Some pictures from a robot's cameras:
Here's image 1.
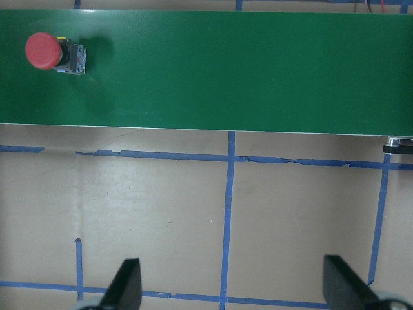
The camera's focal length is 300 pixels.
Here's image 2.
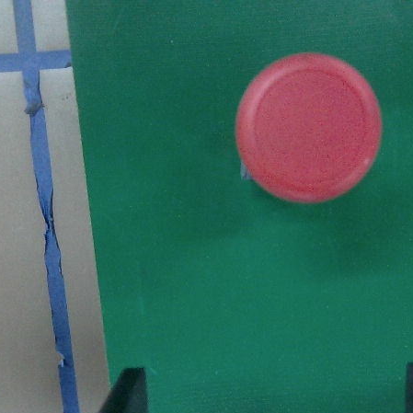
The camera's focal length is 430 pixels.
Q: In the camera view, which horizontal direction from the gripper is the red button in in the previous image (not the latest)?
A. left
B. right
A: A.
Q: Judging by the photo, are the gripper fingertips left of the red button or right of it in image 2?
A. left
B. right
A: A.
